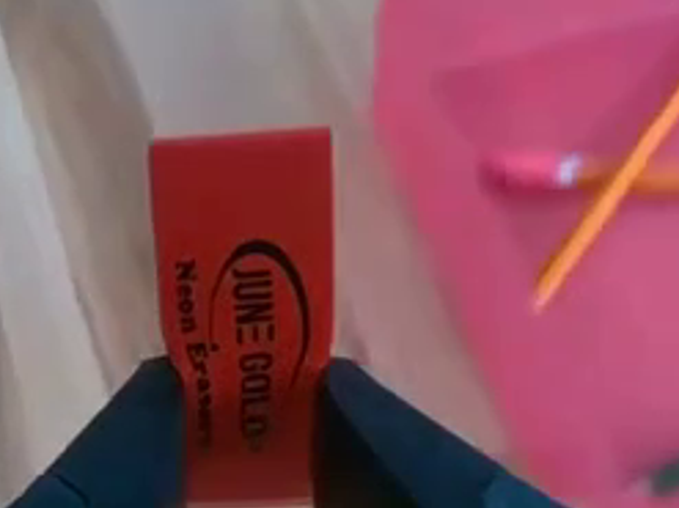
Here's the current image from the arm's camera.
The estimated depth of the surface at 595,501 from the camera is 12.1 in.
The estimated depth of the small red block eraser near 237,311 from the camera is 3.9 in.
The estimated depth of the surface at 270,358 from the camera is 4.0 in.
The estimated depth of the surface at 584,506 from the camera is 12.0 in.
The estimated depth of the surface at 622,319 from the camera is 13.0 in.
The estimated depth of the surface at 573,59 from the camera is 14.3 in.
